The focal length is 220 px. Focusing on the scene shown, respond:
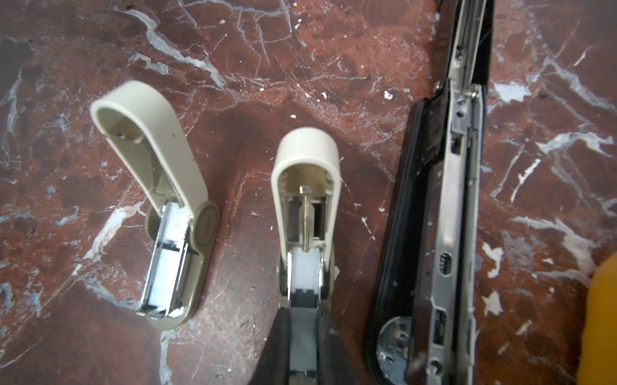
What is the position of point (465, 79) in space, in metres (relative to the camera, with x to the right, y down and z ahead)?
(0.087, -0.057, 0.115)

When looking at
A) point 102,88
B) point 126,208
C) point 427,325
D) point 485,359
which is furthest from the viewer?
point 102,88

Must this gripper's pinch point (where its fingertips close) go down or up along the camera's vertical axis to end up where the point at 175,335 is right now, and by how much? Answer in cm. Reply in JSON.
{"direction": "down", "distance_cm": 2.3}

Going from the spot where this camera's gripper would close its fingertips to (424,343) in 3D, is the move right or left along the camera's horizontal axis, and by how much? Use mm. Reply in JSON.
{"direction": "right", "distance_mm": 50}

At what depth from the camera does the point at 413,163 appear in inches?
4.88

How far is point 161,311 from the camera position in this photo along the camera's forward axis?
0.109 meters

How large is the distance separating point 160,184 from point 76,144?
0.107 metres

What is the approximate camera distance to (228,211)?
0.441 ft

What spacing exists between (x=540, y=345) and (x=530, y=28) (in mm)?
187

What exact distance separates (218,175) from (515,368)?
0.611 feet

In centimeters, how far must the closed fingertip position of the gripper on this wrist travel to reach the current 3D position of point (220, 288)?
5.4

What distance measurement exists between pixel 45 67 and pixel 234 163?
177mm

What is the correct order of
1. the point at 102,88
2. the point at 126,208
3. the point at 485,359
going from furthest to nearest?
the point at 102,88 > the point at 126,208 > the point at 485,359

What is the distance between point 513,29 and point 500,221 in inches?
5.13

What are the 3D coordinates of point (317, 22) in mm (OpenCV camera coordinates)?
(13, -121, 164)

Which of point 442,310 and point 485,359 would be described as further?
point 485,359

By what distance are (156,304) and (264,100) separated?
5.09 inches

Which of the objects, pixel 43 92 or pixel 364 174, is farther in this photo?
pixel 43 92

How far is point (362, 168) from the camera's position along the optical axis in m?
0.135

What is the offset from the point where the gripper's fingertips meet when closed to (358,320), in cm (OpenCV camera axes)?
(3.2, 1.3, 2.2)

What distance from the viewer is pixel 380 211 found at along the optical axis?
0.128 m

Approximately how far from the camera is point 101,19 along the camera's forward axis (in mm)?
179

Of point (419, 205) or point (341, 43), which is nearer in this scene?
point (419, 205)

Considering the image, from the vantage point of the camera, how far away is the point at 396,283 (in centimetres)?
11.1

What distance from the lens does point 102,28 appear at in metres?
0.177

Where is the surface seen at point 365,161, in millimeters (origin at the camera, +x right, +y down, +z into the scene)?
(40, -19, 136)

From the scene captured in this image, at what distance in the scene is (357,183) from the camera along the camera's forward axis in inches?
5.24
